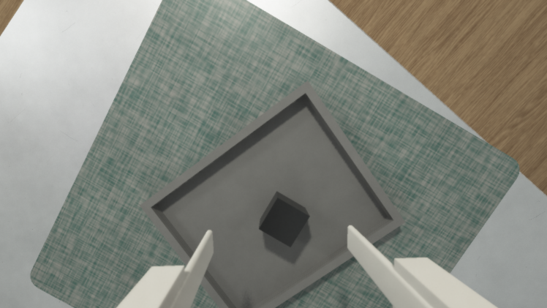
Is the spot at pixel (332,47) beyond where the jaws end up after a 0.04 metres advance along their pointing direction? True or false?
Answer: True
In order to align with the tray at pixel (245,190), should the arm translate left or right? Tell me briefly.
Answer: For the tray, it's left.
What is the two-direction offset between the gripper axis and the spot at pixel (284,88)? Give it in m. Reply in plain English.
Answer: 0.011 metres to the right and 0.113 metres up, then it's aligned.
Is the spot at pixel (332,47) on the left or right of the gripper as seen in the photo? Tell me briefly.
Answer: Right!
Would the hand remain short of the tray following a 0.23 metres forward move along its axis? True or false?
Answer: False
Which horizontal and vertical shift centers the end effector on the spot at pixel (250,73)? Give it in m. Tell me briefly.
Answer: I'd say 0.023 metres to the left and 0.127 metres up.
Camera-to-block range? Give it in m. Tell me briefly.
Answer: That's 0.239 metres.
